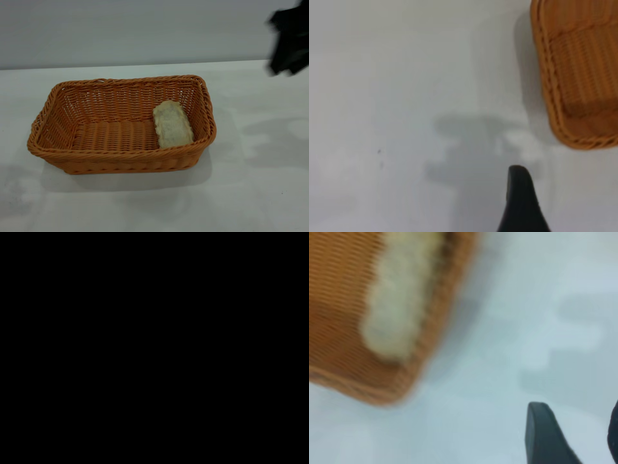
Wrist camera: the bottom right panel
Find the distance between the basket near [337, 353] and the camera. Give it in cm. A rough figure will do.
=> The camera is 29 cm from the basket near [337, 353].
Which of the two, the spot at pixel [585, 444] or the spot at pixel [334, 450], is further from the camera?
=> The spot at pixel [334, 450] is the farther one.
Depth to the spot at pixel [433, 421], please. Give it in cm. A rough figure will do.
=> The camera is 34 cm from the spot at pixel [433, 421].
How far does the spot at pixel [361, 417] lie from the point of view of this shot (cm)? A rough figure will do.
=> 36 cm, roughly.
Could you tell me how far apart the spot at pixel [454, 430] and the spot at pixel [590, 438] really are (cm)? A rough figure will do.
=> Best guess: 14 cm.
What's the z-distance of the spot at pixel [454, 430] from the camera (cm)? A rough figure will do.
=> Estimated at 33 cm.
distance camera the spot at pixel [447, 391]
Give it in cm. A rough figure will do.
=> Approximately 33 cm.
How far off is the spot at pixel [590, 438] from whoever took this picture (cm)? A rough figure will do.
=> Roughly 30 cm from the viewpoint.
